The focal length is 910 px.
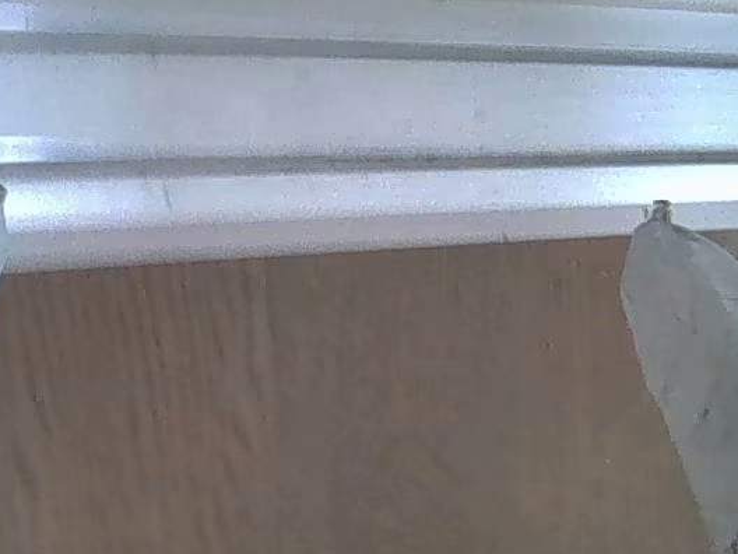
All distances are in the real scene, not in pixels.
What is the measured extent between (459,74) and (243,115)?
8.7 centimetres

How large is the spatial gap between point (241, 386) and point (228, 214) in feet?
0.355

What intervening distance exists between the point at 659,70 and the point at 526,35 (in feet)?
0.223

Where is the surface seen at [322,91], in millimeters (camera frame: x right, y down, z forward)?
(-18, -65, 319)

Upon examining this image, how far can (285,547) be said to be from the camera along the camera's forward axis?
412 millimetres

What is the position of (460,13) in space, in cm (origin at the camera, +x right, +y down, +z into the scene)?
(3.2, -9.7, 34.1)

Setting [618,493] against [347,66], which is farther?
[618,493]

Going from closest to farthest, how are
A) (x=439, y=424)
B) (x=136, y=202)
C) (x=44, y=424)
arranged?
(x=136, y=202) < (x=44, y=424) < (x=439, y=424)

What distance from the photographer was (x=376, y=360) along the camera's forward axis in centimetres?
42.3

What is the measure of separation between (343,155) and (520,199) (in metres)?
0.080

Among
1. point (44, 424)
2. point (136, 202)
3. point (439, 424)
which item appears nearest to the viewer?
point (136, 202)

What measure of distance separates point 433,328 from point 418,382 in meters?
0.027

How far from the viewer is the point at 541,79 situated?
1.190 ft

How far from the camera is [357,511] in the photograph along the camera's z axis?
1.404 feet

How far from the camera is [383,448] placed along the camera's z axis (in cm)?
43.1

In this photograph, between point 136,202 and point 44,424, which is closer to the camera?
point 136,202

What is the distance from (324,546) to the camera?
0.422 metres

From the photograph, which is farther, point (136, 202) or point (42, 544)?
point (42, 544)

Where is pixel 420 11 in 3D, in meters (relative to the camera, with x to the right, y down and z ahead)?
(0.017, -0.096, 0.333)

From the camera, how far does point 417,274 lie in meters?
0.428

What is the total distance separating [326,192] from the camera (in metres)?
0.325

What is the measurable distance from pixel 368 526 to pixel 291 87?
220 mm

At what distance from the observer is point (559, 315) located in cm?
47.0
